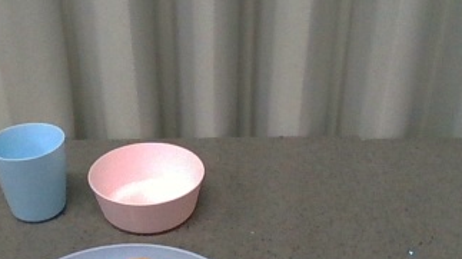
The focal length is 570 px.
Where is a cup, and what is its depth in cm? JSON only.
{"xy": [37, 173], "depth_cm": 55.6}
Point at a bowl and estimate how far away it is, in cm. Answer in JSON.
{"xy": [146, 185], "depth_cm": 63.7}
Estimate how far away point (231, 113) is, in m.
0.757
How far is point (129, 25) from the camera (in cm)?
67.9
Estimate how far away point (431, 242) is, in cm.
54.8
